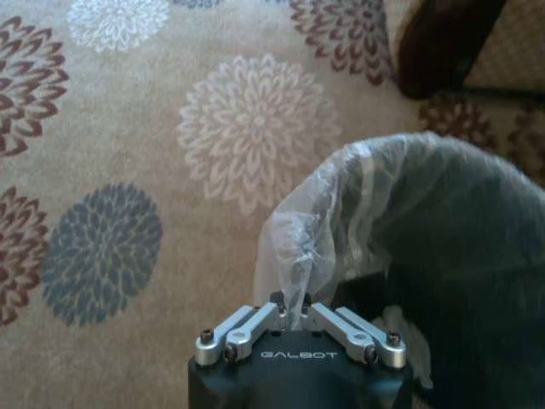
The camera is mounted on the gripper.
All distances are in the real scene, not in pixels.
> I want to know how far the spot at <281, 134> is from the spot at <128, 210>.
42.0 centimeters.
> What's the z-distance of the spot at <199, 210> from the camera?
67.2 centimeters.
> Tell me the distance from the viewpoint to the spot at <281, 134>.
77.9 centimeters.
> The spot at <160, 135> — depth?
76.6 centimeters.
